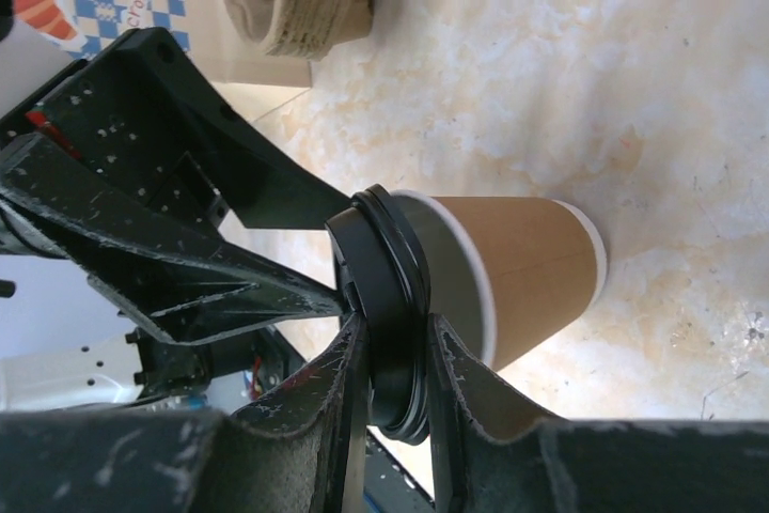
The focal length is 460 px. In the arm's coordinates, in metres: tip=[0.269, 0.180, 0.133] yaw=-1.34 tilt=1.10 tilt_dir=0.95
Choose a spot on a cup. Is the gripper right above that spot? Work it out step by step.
Cup: at (512, 248)
Where the gripper would land: (586, 285)
Error right in the image ~ 0.005 m, ignoring height (the point only appears left of the landing spot because of the viewpoint)
Error up in the image ~ 0.021 m
Image right, in the arm's axes = (cos(yaw), sin(yaw)) = (cos(-1.34), sin(-1.34)) = (0.229, -0.973)
Image up, in the arm's axes = (-sin(yaw), cos(yaw)) = (0.973, 0.229)
Move = error right * image right + error up * image up = 0.005 * (0.229, -0.973) + 0.021 * (0.973, 0.229) = (0.022, 0.000) m
Target = tip + move = (0.269, 0.180) + (0.022, 0.000) = (0.291, 0.180) m
Distance to move = sqrt(0.022**2 + 0.000**2) = 0.022 m
Lined up (within 0.02 m)? 0.022 >= 0.02, so no
